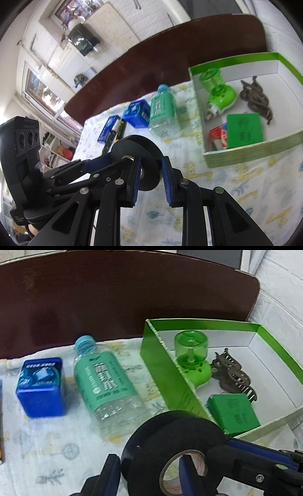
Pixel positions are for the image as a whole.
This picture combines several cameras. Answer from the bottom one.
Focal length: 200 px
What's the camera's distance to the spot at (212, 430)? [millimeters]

About 117 millimeters

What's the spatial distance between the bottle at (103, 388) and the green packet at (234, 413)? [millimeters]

About 161 millimeters

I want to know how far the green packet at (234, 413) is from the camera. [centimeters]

About 23.7 centimeters

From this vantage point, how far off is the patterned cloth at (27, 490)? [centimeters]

About 15.7 centimeters

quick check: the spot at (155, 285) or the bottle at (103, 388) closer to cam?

The bottle at (103, 388)

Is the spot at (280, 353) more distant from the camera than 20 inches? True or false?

False

